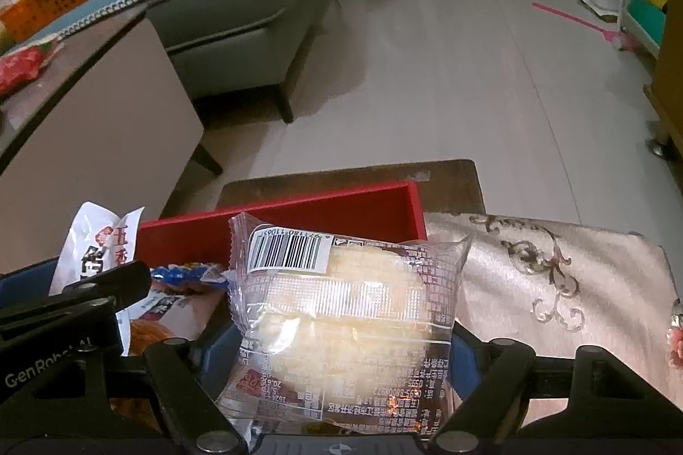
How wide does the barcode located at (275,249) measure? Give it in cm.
1.3 cm
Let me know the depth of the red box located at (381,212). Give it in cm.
27.3 cm
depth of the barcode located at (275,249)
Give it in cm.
12.7 cm
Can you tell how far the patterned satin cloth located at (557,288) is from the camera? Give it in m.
0.258 m
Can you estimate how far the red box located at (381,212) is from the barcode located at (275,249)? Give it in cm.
15.5 cm
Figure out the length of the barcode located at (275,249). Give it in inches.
1.0 in
